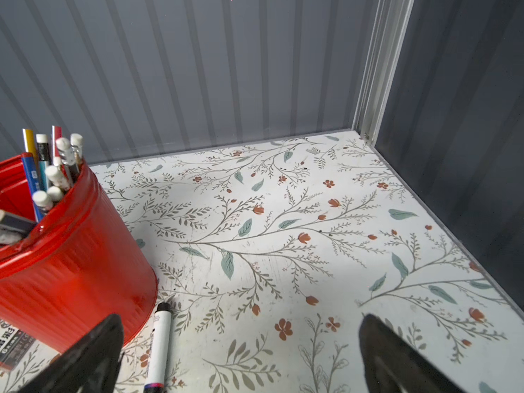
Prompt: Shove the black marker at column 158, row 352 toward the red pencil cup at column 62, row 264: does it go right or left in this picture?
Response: left

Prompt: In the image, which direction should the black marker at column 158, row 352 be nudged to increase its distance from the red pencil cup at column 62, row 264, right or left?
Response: right

